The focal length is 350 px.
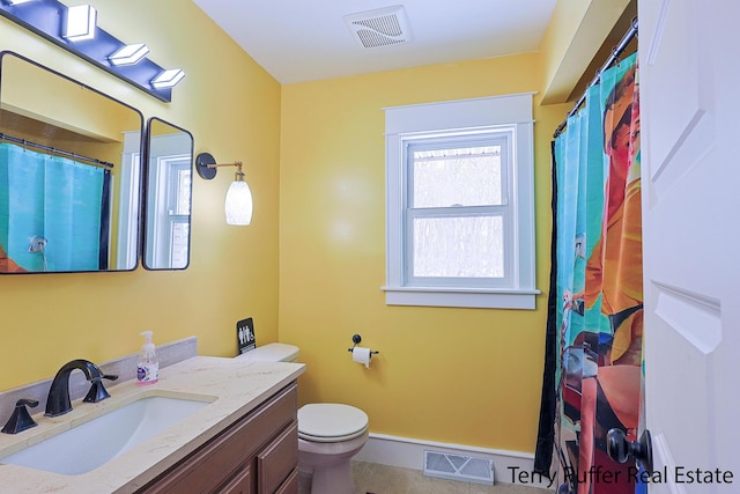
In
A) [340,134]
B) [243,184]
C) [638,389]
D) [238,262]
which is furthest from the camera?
[340,134]

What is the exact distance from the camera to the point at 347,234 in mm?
2305

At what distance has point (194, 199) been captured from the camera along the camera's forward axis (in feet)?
5.42

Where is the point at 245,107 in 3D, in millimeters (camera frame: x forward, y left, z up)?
(2051, 721, 811)

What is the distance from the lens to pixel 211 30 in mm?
1773

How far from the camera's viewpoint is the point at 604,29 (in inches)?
51.6

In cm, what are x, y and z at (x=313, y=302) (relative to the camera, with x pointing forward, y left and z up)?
(235, 37, -37)

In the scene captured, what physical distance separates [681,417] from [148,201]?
5.30ft

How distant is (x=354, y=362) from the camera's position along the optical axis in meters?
2.27

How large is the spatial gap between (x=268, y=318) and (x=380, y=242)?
0.87 meters

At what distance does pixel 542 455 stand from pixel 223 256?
202cm

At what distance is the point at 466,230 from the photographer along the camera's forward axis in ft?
7.20

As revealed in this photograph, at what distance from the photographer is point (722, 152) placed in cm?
35

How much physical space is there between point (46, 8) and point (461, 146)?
76.1 inches

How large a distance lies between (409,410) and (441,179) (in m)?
1.44

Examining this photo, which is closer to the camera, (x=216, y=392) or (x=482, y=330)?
(x=216, y=392)

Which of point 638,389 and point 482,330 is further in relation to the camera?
point 482,330

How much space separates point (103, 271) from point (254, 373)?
2.06 feet

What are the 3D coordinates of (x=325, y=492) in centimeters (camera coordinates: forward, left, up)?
(178, 22, -123)

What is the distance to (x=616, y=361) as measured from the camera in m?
1.04

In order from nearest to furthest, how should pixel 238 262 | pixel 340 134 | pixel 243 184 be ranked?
pixel 243 184, pixel 238 262, pixel 340 134

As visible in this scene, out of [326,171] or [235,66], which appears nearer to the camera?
[235,66]

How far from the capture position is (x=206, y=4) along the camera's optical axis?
167 cm
